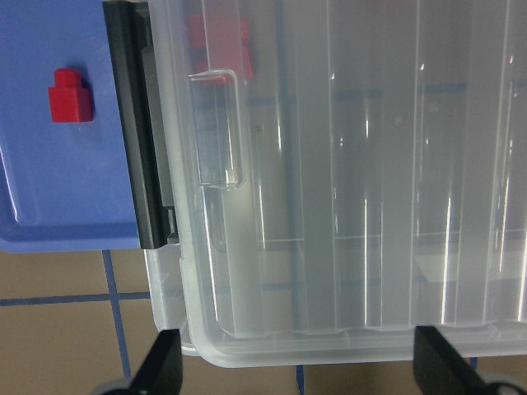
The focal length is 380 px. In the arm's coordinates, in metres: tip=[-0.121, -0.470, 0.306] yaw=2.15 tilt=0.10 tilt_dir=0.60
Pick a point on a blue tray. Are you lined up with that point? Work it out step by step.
Blue tray: at (67, 201)
Where the gripper would land: (277, 193)
Gap right in the picture ≈ -0.254 m
Gap up in the picture ≈ -0.005 m
Picture right, in the arm's axes = (cos(yaw), sin(yaw)) = (cos(2.15), sin(2.15)) = (-0.547, 0.837)
Picture up, in the arm's axes = (-sin(yaw), cos(yaw)) = (-0.837, -0.547)
Move = gap right * picture right + gap up * picture up = -0.254 * (-0.547, 0.837) + (-0.005) * (-0.837, -0.547) = (0.143, -0.210) m
New position = tip + move = (-0.121, -0.470) + (0.143, -0.210) = (0.022, -0.680) m
Length of the move = sqrt(0.143^2 + (-0.210)^2) = 0.254 m
Lined up (within 0.02 m)? 0.254 >= 0.02, so no
